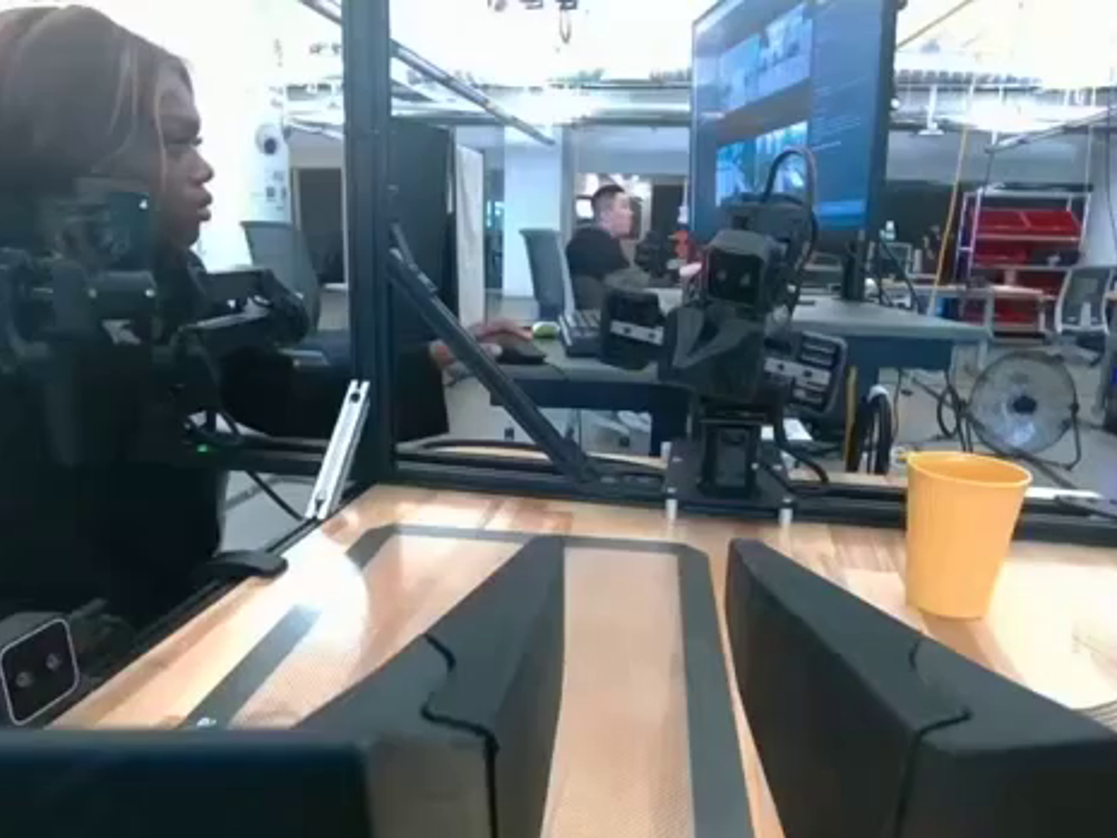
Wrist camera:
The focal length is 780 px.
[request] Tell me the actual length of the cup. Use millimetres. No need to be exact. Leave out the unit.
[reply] 118
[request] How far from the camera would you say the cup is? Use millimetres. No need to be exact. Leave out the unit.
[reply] 524
